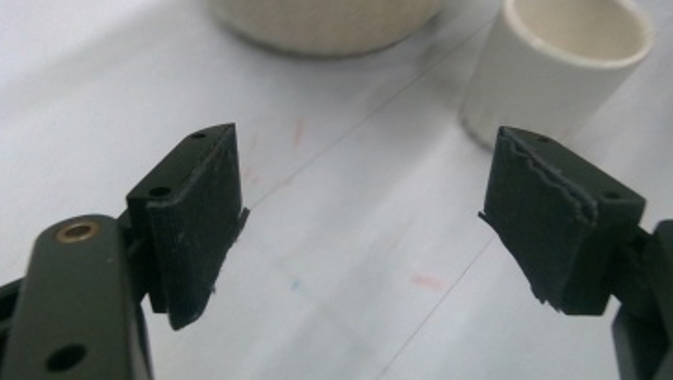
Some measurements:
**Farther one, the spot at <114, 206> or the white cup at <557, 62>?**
spot at <114, 206>

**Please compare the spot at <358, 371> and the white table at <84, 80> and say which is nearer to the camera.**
spot at <358, 371>

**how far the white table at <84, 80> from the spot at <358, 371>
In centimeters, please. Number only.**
21.8

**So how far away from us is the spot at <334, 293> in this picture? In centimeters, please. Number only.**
17.5

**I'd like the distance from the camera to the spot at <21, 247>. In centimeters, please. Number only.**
17.6

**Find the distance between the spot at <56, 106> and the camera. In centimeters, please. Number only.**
22.0

